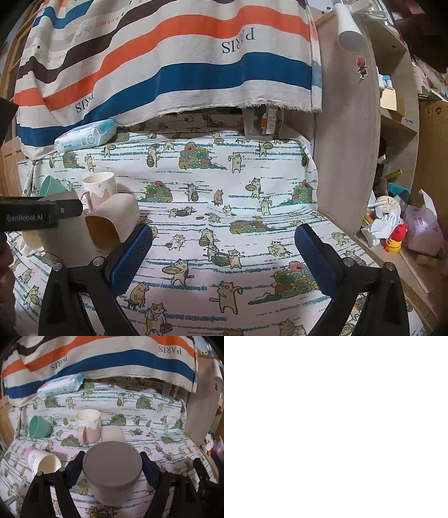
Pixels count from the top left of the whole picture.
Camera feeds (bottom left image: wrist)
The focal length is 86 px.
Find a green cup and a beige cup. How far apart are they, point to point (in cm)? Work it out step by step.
Green cup: at (38, 427), depth ≈ 24.6 cm
Beige cup: at (113, 434), depth ≈ 22.9 cm
Difference in the image plane ≈ 28.9 cm
Depth difference = 24.6 - 22.9 = 1.7 cm
Total distance = sqrt(difference in the image plane^2 + depth difference^2) = sqrt(28.9^2 + 1.7^2) = 28.9 cm
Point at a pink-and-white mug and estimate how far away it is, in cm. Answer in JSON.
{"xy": [88, 428], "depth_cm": 24.1}
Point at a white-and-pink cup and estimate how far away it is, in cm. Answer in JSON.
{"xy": [43, 462], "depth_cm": 13.6}
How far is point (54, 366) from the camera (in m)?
0.263
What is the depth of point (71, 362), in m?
0.263
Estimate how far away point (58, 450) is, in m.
0.244
